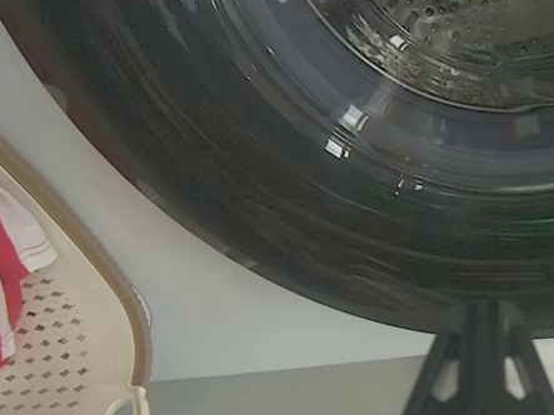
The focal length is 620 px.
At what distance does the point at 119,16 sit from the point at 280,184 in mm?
116

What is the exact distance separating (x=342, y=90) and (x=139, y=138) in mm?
114

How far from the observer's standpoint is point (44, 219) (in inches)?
18.77

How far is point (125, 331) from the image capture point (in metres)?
0.512

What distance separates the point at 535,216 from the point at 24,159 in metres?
0.335

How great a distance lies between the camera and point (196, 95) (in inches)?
14.14

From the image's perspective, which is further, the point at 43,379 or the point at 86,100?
the point at 43,379

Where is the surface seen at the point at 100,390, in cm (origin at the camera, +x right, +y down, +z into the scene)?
(-12.3, 13.4, 50.4)

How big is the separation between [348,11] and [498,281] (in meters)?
0.184

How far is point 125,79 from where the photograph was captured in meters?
0.358

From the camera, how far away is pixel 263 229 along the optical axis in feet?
1.265

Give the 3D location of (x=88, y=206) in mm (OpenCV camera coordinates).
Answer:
(-123, 0, 481)

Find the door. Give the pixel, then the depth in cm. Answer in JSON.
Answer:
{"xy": [482, 259], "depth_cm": 35.3}

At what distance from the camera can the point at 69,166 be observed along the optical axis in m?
0.461

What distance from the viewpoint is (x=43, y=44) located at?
359 mm

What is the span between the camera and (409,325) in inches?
15.23

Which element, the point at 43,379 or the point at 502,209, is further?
the point at 43,379
